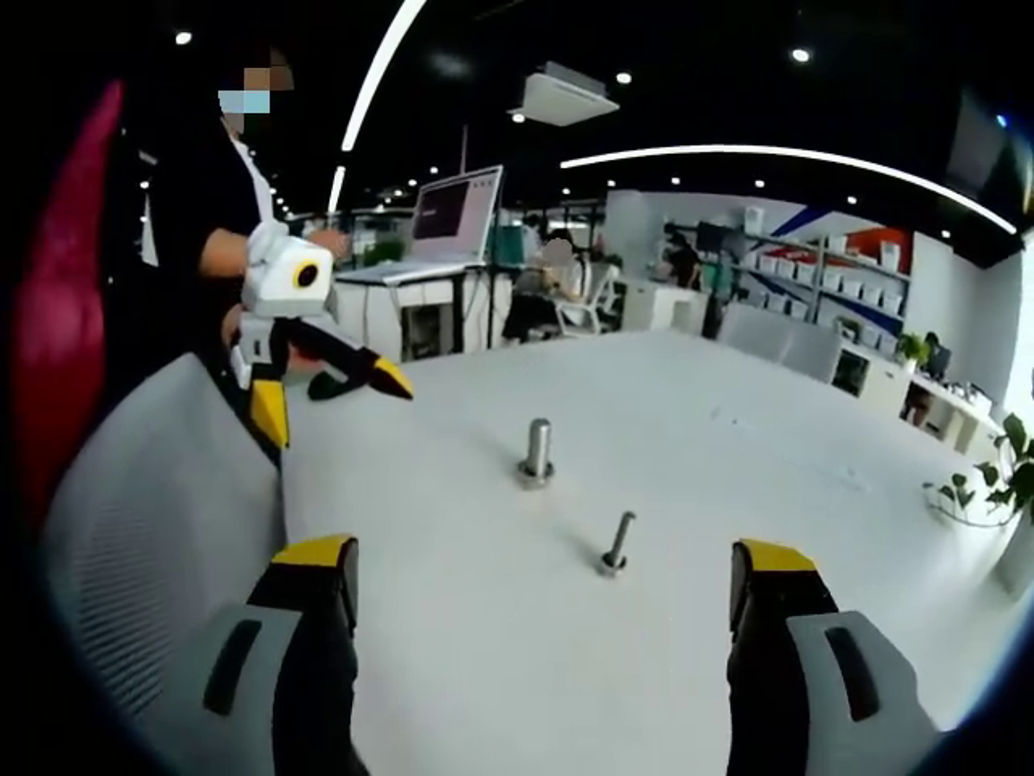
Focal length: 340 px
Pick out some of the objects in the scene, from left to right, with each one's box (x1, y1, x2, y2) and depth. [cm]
silver metal bolt: [517, 419, 554, 490]; 32.0 cm
silver metal bolt: [599, 511, 635, 577]; 22.4 cm
white desk: [617, 276, 708, 335]; 314.0 cm
gray chair: [717, 302, 795, 364]; 91.4 cm
gray chair: [782, 322, 842, 383]; 76.7 cm

